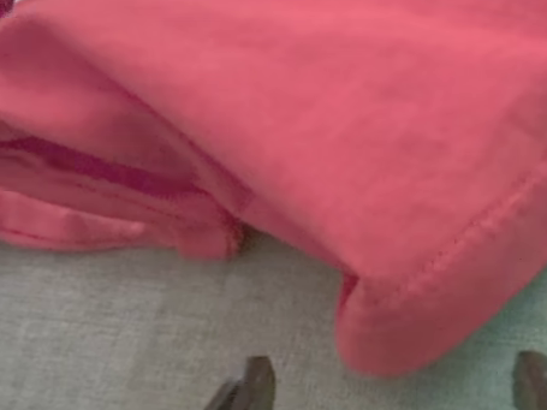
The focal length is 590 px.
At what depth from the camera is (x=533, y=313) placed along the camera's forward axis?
11.7cm

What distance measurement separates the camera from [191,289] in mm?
150

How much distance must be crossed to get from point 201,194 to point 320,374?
2.02 inches

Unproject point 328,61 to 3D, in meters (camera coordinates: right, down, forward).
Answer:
(0.011, -0.028, 0.125)

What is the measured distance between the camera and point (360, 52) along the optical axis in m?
0.127

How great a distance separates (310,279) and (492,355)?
0.152ft

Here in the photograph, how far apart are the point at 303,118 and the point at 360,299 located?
0.037m

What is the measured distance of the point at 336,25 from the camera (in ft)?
0.432

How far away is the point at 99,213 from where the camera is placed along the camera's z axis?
155 millimetres

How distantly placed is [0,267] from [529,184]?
14.0 centimetres

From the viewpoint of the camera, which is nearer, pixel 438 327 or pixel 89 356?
pixel 438 327

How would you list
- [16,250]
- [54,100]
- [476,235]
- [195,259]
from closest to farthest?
[476,235]
[54,100]
[195,259]
[16,250]

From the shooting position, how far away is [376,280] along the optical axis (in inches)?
3.92

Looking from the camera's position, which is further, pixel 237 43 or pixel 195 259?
pixel 195 259

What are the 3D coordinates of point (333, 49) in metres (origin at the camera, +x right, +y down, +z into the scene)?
(0.013, -0.031, 0.127)

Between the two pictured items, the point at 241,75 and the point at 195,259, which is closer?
the point at 241,75

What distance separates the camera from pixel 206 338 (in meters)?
0.139

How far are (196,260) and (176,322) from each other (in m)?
0.018

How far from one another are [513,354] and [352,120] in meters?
0.057

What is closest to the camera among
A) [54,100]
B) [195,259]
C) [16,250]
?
[54,100]

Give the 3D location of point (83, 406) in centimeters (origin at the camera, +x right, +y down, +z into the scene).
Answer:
(-4.4, 4.6, 13.9)

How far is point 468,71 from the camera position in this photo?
0.122m

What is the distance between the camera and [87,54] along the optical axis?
124 mm
